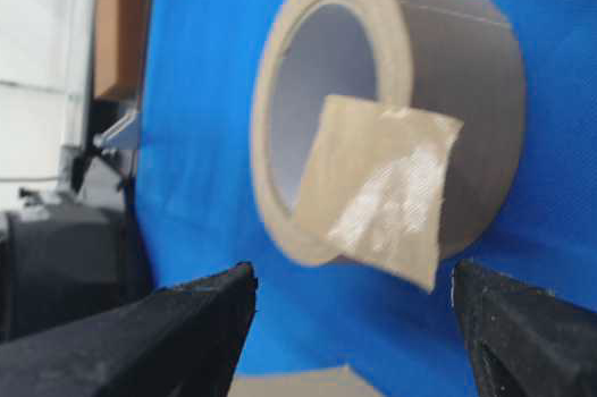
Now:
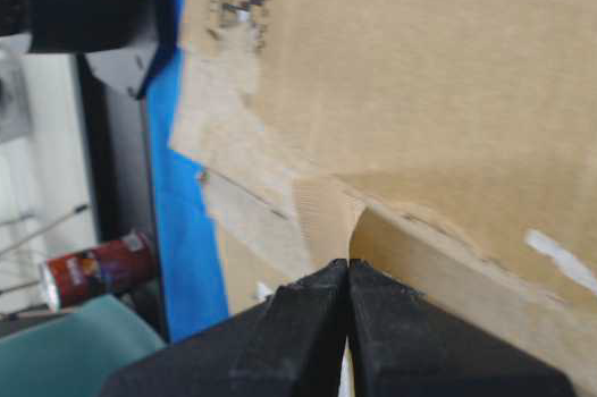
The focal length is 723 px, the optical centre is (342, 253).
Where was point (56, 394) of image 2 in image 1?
out of view
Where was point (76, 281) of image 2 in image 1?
out of view
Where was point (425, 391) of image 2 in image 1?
on the gripper
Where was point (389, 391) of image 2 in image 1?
on the gripper
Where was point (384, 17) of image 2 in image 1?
out of view
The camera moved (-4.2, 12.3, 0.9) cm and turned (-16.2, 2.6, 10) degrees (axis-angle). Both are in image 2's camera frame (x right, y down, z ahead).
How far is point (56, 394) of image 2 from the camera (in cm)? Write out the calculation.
Same point in image 1: out of view, so can't triangulate
Depth by eye ≈ 74.0 cm
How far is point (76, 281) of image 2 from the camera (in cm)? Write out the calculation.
Same point in image 1: out of view, so can't triangulate
Depth by eye ≈ 74.3 cm
